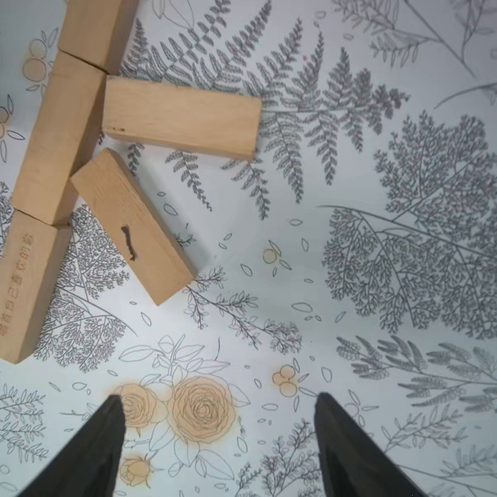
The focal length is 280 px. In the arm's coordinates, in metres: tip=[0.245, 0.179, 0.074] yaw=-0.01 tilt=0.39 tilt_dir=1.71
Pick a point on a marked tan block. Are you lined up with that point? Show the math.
Marked tan block: pixel (105, 183)
Spot straight below the gripper: (224, 337)
Offset right in the picture ≈ -0.059 m
Offset up in the picture ≈ 0.078 m
Picture right, in the arm's axes = (cos(yaw), sin(yaw)) = (cos(-0.01), sin(-0.01)) = (1.000, -0.010)
Picture up, in the arm's axes = (-sin(yaw), cos(yaw)) = (0.010, 1.000)
Move = offset right · picture right + offset up · picture up = -0.059 · (1.000, -0.010) + 0.078 · (0.010, 1.000) = (-0.058, 0.079) m
Goal = tip + move = (0.245, 0.179) + (-0.058, 0.079) = (0.187, 0.258) m
Distance to move = √((-0.058)² + 0.079²) = 0.098 m
Lined up (within 0.02 m)? 0.098 ≥ 0.02, so no
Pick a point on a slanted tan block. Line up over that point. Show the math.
Slanted tan block: pixel (66, 131)
Spot straight below the gripper: (224, 337)
Offset right in the picture ≈ -0.077 m
Offset up in the picture ≈ 0.101 m
Picture right, in the arm's axes = (cos(yaw), sin(yaw)) = (cos(-0.01), sin(-0.01)) = (1.000, -0.010)
Picture up, in the arm's axes = (-sin(yaw), cos(yaw)) = (0.010, 1.000)
Move = offset right · picture right + offset up · picture up = -0.077 · (1.000, -0.010) + 0.101 · (0.010, 1.000) = (-0.076, 0.102) m
Goal = tip + move = (0.245, 0.179) + (-0.076, 0.102) = (0.169, 0.281) m
Distance to move = √((-0.076)² + 0.102²) = 0.127 m
Lined up before the move (within 0.02 m)? 0.127 ≥ 0.02, so no
